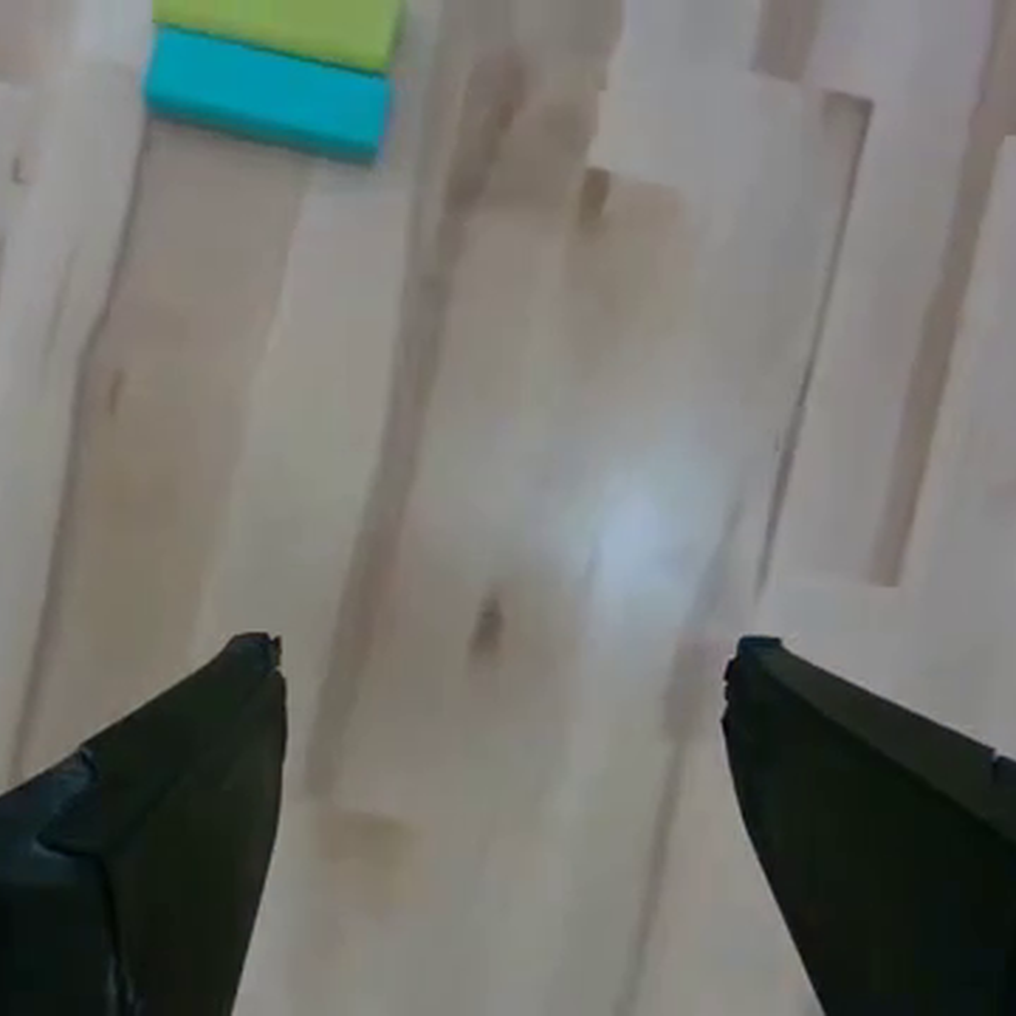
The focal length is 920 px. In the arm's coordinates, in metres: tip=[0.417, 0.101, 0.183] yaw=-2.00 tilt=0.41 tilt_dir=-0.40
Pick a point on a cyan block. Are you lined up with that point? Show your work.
Cyan block: pixel (258, 94)
Where the gripper would land: (468, 611)
Error right in the picture ≈ -0.065 m
Error up in the picture ≈ 0.163 m
Picture right, in the arm's axes = (cos(yaw), sin(yaw)) = (cos(-2.00), sin(-2.00)) = (-0.416, -0.909)
Picture up, in the arm's axes = (-sin(yaw), cos(yaw)) = (0.909, -0.416)
Move = error right × picture right + error up × picture up = -0.065 × (-0.416, -0.909) + 0.163 × (0.909, -0.416) = (0.175, -0.009) m
New position = tip + move = (0.417, 0.101) + (0.175, -0.009) = (0.592, 0.092) m
Distance to move = √(0.175² + (-0.009)²) = 0.175 m
Lined up (within 0.02 m)? 0.175 ≥ 0.02, so no
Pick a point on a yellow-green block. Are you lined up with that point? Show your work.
Yellow-green block: pixel (357, 43)
Where the gripper would land: (468, 611)
Error right in the picture ≈ -0.034 m
Error up in the picture ≈ 0.179 m
Picture right, in the arm's axes = (cos(yaw), sin(yaw)) = (cos(-2.00), sin(-2.00)) = (-0.416, -0.909)
Picture up, in the arm's axes = (-sin(yaw), cos(yaw)) = (0.909, -0.416)
Move = error right × picture right + error up × picture up = -0.034 × (-0.416, -0.909) + 0.179 × (0.909, -0.416) = (0.177, -0.044) m
New position = tip + move = (0.417, 0.101) + (0.177, -0.044) = (0.594, 0.057) m
Distance to move = √(0.177² + (-0.044)²) = 0.182 m
Lined up (within 0.02 m)? 0.182 ≥ 0.02, so no
